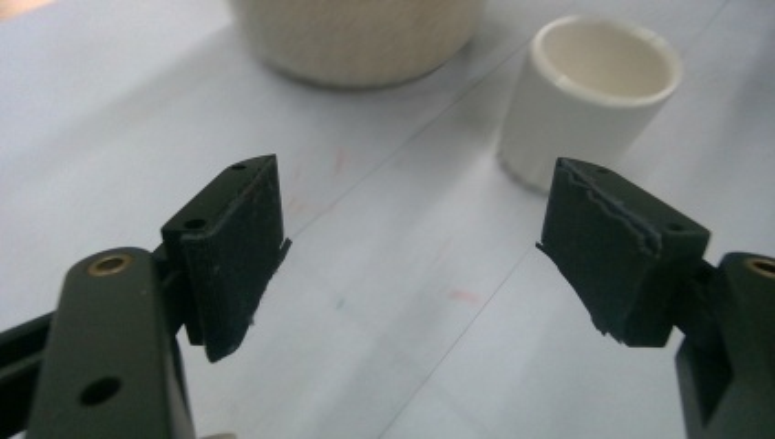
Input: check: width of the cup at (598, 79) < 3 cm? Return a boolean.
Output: False
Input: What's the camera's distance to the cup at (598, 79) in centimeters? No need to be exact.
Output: Approx. 20 cm
